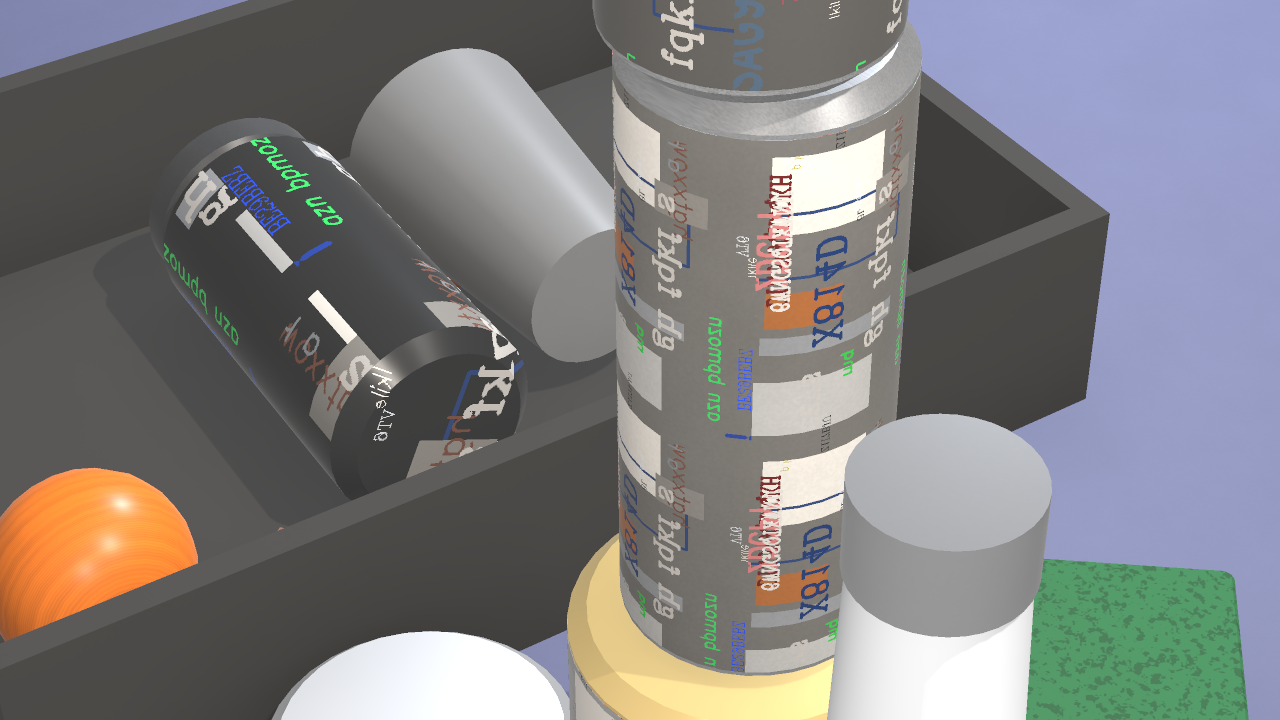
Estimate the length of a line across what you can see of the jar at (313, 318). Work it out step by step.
Actual span ≈ 6.6 cm
Edge pixels: (247, 373), (411, 239)
Span in pixels = sqrt((411 - 247)^2 + (373 - 239)^2) = 212 px
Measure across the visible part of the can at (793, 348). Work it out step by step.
Actual span ≈ 5.2 cm
Edge pixels: (616, 351), (900, 347)
Span in pixels = sqrt((900 - 616)^2 + (351 - 347)^2) = 284 px
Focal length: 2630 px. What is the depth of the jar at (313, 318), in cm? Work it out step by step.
Depth = focal length * actual span / span in pixels = 2630 * 6.6 / 212 = 81.9 cm
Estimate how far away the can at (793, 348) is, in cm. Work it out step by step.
Depth = focal length * actual span / span in pixels = 2630 * 5.2 / 284 = 48.2 cm
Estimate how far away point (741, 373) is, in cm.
46.2
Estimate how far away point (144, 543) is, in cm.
73.3
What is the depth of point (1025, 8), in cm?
105.3
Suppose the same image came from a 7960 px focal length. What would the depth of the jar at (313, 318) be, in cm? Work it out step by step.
Depth = focal length * actual span / span in pixels = 7960 * 6.6 / 212 = 247.8 cm
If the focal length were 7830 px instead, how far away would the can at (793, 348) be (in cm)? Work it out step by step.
Depth = focal length * actual span / span in pixels = 7830 * 5.2 / 284 = 143.4 cm
